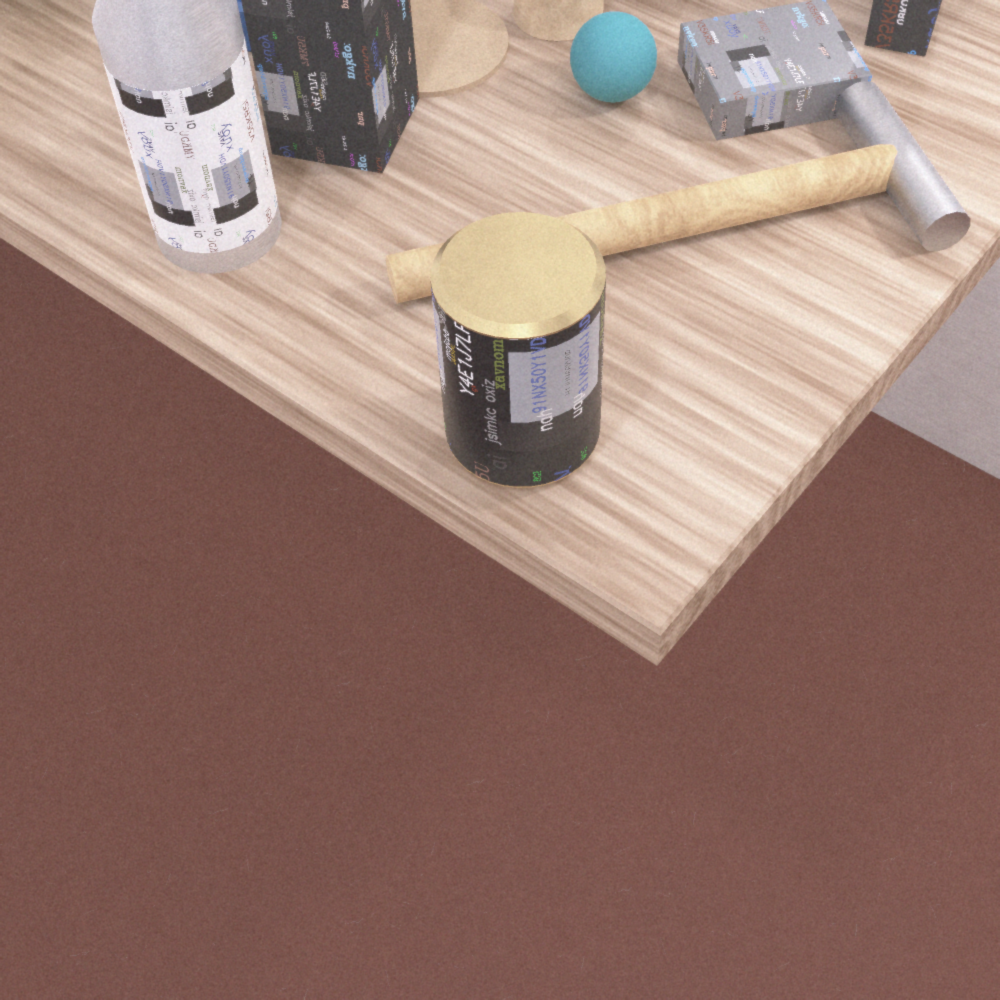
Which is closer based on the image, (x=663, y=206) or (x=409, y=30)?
(x=663, y=206)

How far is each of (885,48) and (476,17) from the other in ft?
0.802

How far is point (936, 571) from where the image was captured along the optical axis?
168.4cm

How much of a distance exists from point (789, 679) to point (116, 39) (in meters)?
1.138

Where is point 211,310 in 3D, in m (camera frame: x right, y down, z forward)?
(-0.149, -0.098, 0.757)

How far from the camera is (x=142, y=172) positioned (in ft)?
2.399

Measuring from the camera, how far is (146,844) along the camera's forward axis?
1517 mm

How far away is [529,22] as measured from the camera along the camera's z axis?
876 millimetres

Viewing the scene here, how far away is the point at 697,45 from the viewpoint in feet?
2.722

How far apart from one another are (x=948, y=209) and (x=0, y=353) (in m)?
1.480

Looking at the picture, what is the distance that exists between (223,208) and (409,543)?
101.1 cm

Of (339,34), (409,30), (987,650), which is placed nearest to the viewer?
(339,34)

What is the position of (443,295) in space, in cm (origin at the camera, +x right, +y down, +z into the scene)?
(-2.3, -8.5, 60.8)

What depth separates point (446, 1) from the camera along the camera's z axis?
90.1 centimetres

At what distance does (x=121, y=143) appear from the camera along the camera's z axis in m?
0.837

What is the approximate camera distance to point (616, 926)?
4.758ft

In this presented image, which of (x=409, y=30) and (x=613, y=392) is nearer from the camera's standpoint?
(x=613, y=392)
